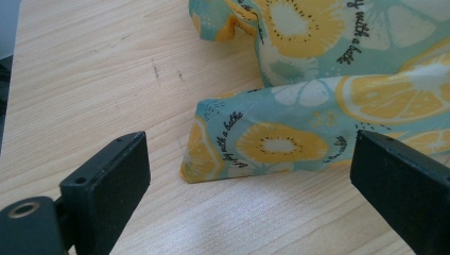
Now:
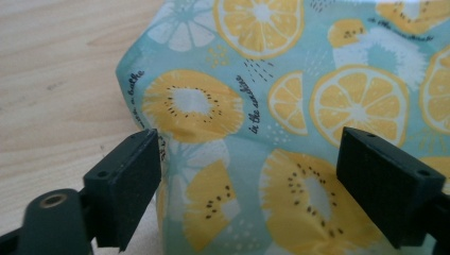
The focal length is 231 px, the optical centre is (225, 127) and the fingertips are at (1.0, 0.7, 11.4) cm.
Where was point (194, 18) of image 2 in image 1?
out of view
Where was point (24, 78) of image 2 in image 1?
[109, 36]
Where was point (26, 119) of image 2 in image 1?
[109, 53]
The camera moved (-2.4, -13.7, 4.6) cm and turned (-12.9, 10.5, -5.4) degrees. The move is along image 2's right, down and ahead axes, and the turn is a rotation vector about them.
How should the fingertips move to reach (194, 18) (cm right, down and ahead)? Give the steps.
Match in image 1: out of view, so can't triangulate
Depth ≈ 11.3 cm
Right of the camera = (x - centre x) × depth / focal length = (194 - 225) × 11.3 / 231 = -1.5 cm
Down from the camera = (y - centre y) × depth / focal length = (18 - 127) × 11.3 / 231 = -5.3 cm
Offset = (right, down, depth) - fingertips = (-1.5, -5.3, 11.3) - (1.0, 0.7, 11.4) = (-2.5, -6.0, -0.1) cm
Between the fingers? no
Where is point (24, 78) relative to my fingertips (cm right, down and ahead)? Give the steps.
Match in image 1: (109, 36)
Lens distortion: small
Corrected for the turn = (109, 36) rotated by (12.9, -10.5, 5.4) degrees = (42, -66)
Shift in y = -66 - 78 = -144 px
Pixels from centre = -66 - 127 = -193 px
Depth = (focal length × move down - pixels from centre × move ahead) / shift = (231 × (-13.7) - (-193) × 4.6) / (-144) = (-3164.7 - (-887.8)) / (-144) = -2276.9 / (-144) = 15.8 cm
Right of the camera = (x - centre x) × depth / focal length = (24 - 225) × 15.8 / 231 = -13.7 cm
Down from the camera = (y - centre y) × depth / focal length = (78 - 127) × 15.8 / 231 = -3.4 cm
Offset = (right, down, depth) - fingertips = (-13.7, -3.4, 15.8) - (1.0, 0.7, 11.4) = (-14.7, -4.1, 4.4) cm
Between the fingers? no
